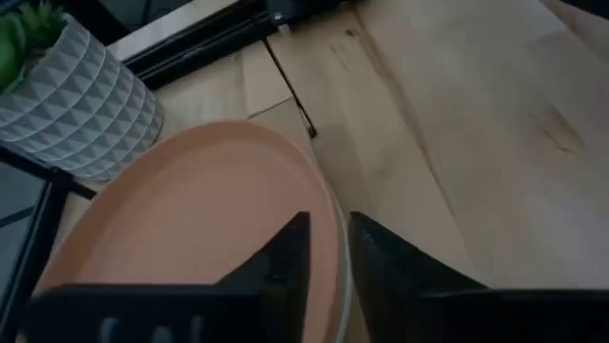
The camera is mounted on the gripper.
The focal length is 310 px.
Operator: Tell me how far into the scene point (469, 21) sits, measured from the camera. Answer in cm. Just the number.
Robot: 29
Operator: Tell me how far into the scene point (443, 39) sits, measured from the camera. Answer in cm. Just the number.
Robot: 29
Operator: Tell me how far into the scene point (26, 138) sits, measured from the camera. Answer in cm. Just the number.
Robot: 29
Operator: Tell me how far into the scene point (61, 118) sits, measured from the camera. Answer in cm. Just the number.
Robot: 29
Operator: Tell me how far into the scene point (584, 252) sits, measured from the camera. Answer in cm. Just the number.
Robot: 17
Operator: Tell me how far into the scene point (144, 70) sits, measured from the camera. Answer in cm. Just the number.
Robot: 45
